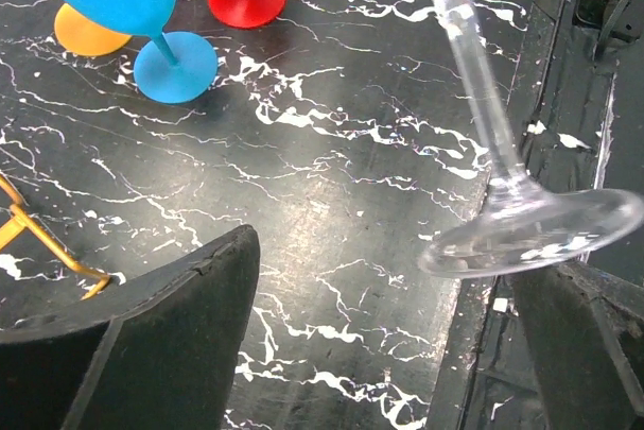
Looking down the gripper's axis, the fingertips are behind the stem at x=171, y=57 by 256 millimetres.
Relative to the end effector, the stem at x=171, y=57 falls on the left.
